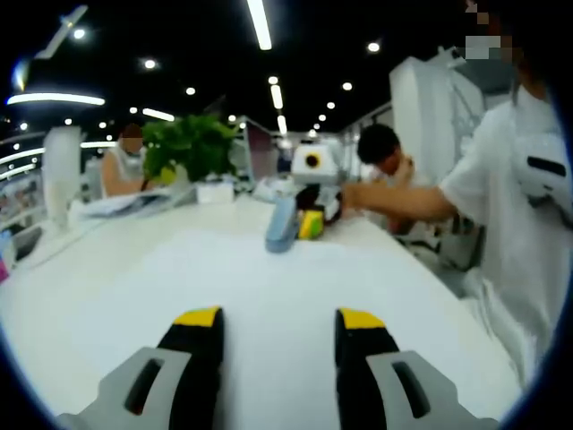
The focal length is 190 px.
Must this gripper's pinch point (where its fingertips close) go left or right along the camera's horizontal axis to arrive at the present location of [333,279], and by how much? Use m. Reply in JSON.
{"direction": "right", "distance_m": 0.047}

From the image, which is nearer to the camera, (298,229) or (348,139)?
(298,229)

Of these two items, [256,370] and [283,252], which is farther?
[283,252]

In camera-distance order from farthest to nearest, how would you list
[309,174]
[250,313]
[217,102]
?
1. [217,102]
2. [309,174]
3. [250,313]

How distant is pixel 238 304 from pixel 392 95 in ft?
11.08

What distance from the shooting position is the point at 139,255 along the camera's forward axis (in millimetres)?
187

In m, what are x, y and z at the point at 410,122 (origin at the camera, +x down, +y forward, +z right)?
(-1.351, 1.912, 1.681)

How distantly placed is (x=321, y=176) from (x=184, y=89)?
4.57m

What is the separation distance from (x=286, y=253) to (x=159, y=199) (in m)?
0.48

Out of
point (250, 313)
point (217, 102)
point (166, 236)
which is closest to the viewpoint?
point (250, 313)

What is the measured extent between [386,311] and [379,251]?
117 millimetres

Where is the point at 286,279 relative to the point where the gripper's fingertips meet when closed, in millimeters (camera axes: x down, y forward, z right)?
(1, 43, 4)

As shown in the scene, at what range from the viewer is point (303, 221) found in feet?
0.80

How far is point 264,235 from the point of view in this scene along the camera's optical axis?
0.27 meters

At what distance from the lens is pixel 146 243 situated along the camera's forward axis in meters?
0.22

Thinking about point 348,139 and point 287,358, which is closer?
point 287,358

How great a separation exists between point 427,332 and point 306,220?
0.612 feet

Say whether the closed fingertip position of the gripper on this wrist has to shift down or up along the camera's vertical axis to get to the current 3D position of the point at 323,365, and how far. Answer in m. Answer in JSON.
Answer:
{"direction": "down", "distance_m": 0.028}

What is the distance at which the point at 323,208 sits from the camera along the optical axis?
26.7cm

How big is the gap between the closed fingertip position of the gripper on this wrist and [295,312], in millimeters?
17

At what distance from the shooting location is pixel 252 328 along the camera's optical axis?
0.361 ft

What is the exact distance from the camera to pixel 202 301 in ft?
0.42

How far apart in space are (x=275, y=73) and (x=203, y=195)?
152.98 inches

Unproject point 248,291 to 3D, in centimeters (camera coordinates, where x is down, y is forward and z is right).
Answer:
(5.7, 14.9, -3.1)

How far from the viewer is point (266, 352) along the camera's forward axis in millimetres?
91

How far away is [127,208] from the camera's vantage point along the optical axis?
1.213ft

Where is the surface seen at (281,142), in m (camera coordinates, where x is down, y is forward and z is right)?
(-2.882, 6.524, -0.150)
